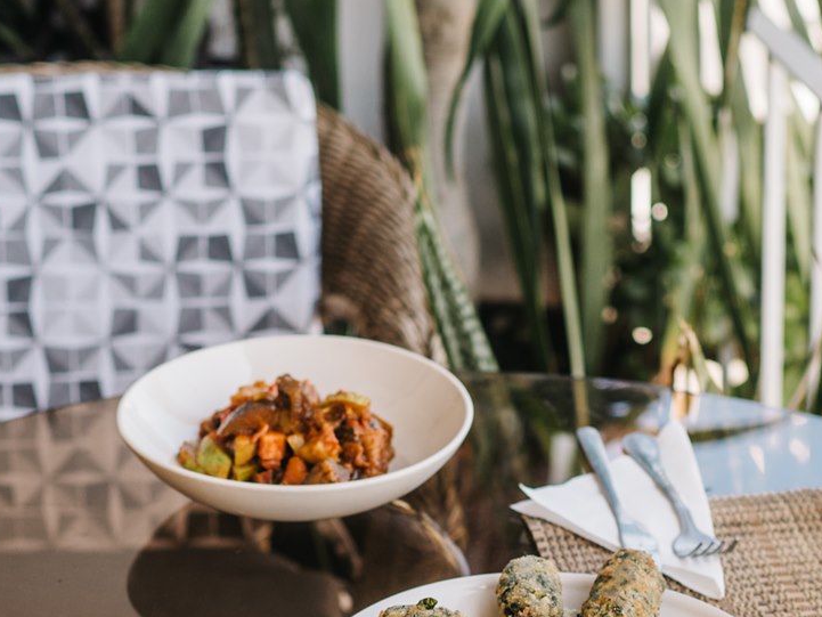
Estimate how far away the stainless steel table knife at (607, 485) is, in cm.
127.1
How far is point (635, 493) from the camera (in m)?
1.292
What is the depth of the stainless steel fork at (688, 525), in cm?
127.7
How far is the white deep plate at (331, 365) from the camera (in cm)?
141.6
